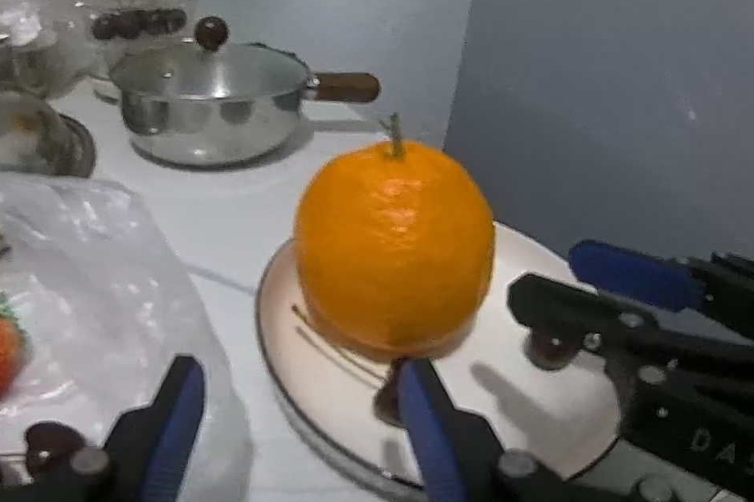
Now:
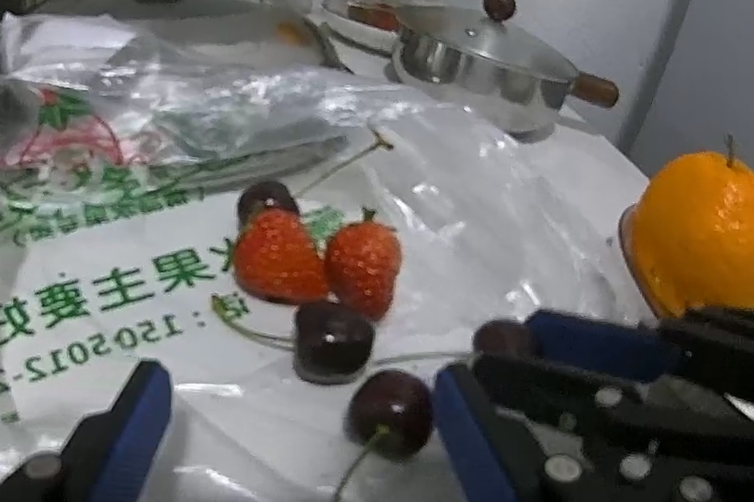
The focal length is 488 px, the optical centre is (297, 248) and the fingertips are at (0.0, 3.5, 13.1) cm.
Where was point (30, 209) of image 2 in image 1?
out of view
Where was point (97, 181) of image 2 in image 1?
out of view
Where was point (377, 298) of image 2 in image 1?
out of view
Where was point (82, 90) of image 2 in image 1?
out of view
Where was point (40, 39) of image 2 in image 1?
out of view
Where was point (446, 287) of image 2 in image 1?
[76, 355]
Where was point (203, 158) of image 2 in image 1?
out of view
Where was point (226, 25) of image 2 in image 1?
out of view
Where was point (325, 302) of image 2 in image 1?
out of view
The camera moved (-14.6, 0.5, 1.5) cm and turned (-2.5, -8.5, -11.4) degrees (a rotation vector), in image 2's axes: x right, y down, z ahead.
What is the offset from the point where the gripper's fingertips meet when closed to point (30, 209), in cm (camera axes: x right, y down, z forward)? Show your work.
In image 1: out of view, so can't triangulate
Estimated depth ≈ 19.3 cm
Right of the camera ≈ -11.8 cm
Down from the camera ≈ -1.7 cm
From the fingertips = (right, down, depth) - fingertips = (-11.8, -1.7, 19.3) - (0.0, 3.5, 13.1) = (-11.8, -5.2, 6.2) cm
Between the fingers? no
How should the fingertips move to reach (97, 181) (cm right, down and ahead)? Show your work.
In image 1: out of view, so can't triangulate
Estimated depth ≈ 21.3 cm
Right of the camera ≈ -9.3 cm
Down from the camera ≈ -3.1 cm
From the fingertips = (right, down, depth) - fingertips = (-9.3, -3.1, 21.3) - (0.0, 3.5, 13.1) = (-9.3, -6.6, 8.2) cm
Between the fingers? no
